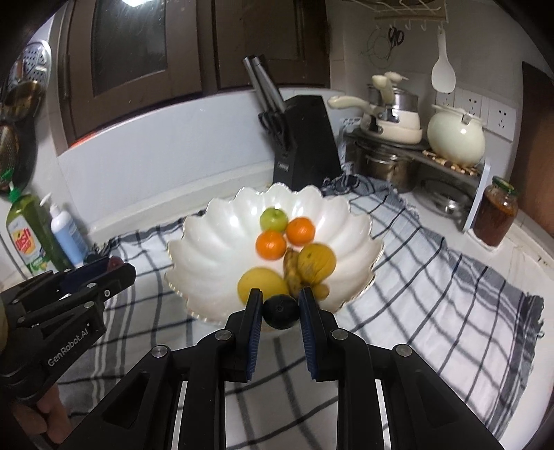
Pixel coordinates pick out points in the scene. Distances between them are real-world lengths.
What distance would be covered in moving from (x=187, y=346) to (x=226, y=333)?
19.8cm

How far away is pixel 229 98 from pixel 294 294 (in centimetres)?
42.7

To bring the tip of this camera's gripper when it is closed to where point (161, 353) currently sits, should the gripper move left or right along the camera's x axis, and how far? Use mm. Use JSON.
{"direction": "left", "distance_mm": 44}

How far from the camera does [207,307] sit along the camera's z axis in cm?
23.1

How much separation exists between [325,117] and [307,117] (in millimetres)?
50

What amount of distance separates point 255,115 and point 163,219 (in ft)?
1.070

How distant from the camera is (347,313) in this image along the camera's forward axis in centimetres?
25.1

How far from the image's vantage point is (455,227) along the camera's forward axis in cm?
37.9

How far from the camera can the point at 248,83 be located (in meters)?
0.445

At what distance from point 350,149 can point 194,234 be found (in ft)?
1.594

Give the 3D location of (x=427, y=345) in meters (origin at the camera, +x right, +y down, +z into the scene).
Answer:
(0.184, 0.134, 0.194)

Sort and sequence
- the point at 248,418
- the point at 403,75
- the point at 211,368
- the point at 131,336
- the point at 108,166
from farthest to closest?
the point at 403,75 → the point at 108,166 → the point at 131,336 → the point at 248,418 → the point at 211,368

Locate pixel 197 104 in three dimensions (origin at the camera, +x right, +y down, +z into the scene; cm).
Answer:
(-17.7, -28.7, 37.0)

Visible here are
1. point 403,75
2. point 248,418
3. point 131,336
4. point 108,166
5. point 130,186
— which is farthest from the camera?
point 403,75

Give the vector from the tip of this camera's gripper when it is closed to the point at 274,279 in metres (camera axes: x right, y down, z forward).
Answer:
(-0.007, 0.009, 0.101)

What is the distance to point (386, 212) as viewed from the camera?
0.417m

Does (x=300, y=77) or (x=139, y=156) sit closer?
(x=139, y=156)

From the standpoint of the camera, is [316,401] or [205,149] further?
[205,149]

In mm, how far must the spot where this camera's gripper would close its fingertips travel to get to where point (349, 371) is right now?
78

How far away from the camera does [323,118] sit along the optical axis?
1.337 ft

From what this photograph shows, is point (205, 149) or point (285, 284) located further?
point (205, 149)

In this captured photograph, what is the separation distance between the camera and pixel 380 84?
0.911ft

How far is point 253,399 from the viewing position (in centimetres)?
17.2

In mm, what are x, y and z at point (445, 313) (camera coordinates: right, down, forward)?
(234, 107, 223)

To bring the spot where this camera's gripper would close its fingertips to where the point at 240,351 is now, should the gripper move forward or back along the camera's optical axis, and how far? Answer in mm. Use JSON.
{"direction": "back", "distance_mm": 61}

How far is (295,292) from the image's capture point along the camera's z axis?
9.67 inches

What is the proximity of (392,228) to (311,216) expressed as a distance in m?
0.164
